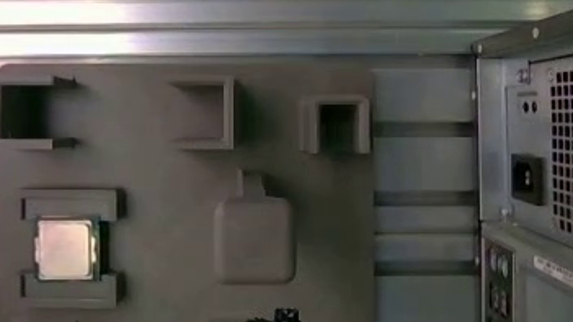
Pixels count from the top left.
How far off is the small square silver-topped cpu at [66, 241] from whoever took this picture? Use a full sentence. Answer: The range from the camera to the small square silver-topped cpu at [66, 241] is 0.356 m.
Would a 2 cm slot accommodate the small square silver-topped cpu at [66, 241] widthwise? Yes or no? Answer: No
